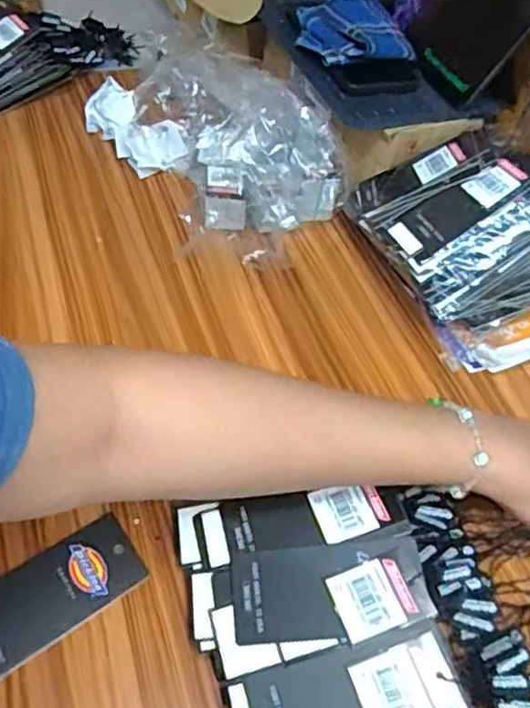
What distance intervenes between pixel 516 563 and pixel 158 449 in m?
0.285

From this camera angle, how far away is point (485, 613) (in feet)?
1.494

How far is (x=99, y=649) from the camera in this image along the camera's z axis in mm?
411

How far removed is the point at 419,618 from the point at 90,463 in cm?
21.0

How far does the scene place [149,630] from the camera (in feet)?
1.377

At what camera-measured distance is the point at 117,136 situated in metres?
0.692

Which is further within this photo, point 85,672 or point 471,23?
point 471,23

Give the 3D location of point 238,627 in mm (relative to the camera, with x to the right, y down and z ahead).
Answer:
(-17, 151, 408)

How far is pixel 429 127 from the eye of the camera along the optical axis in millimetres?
630

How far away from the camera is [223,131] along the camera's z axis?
0.638 m

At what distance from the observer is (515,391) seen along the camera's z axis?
1.939 ft

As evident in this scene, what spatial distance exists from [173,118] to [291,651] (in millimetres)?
482

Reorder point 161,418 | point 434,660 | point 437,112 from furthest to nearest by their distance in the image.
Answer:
point 437,112 → point 434,660 → point 161,418

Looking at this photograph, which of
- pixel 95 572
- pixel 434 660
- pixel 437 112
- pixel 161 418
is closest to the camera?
pixel 161 418

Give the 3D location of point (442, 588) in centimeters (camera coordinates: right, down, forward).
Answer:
(10.5, 13.8, 44.4)

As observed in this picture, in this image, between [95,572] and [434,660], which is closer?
[434,660]

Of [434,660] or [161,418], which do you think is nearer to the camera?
[161,418]

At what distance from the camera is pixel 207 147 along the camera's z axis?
0.641m

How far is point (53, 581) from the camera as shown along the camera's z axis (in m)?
0.426

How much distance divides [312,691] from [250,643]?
3.9 centimetres

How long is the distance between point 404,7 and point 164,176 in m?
0.312

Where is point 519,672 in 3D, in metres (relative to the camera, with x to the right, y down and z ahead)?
(0.141, 0.176, 0.428)

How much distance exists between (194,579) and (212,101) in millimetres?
433
